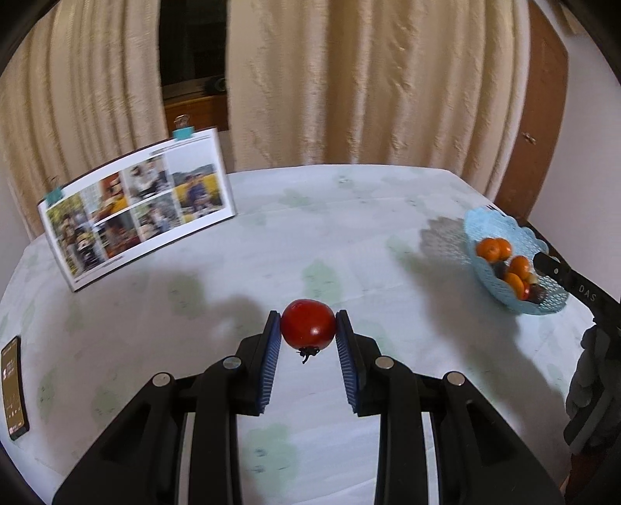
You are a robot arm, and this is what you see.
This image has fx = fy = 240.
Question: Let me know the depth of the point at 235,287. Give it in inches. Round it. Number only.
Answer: 10

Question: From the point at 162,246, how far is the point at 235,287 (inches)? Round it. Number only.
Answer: 6

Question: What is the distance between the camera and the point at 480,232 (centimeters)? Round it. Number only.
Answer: 32

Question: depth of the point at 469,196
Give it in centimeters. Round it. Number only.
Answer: 47

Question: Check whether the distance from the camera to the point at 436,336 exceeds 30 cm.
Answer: nope

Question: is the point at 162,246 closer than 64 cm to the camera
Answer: yep

